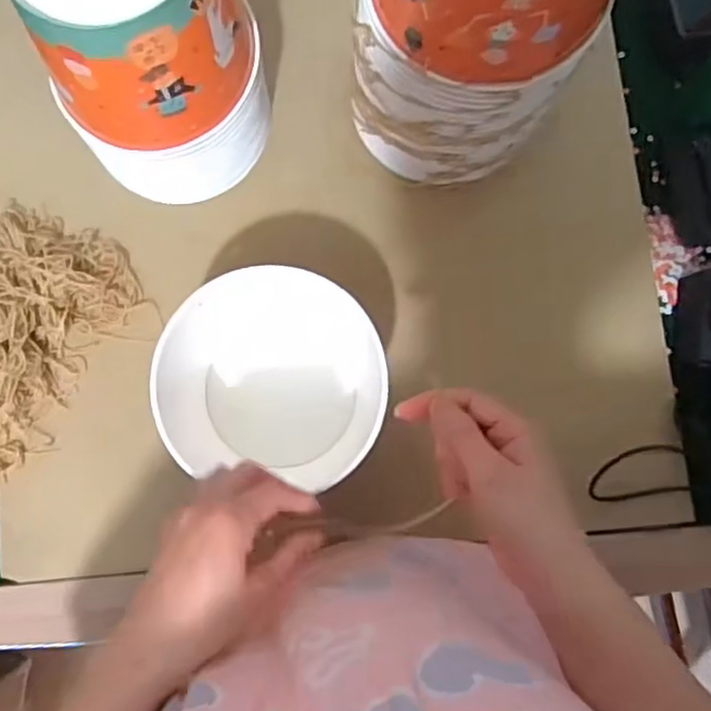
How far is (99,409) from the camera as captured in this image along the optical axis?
1.981 feet

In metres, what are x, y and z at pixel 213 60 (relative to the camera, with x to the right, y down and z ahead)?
(-0.100, -0.200, 0.455)

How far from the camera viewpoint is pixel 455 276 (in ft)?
2.15

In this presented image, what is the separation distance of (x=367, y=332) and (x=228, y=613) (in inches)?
8.34

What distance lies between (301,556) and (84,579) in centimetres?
29.1

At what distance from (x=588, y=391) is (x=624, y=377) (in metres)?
0.03

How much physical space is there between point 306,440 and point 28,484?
256mm

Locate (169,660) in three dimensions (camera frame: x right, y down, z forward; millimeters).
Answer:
(-99, 158, 348)

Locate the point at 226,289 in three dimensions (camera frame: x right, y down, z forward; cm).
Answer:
(-9.8, -4.9, 49.3)

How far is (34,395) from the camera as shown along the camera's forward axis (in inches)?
22.88

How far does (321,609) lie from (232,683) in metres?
0.07

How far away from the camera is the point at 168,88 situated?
1.468ft

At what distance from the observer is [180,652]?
35.0 centimetres

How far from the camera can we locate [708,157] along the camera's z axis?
2.110ft

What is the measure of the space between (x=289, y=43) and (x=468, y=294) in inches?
11.57

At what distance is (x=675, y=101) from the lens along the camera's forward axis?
0.66 m

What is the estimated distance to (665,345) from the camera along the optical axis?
2.071 ft

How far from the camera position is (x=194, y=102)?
474mm
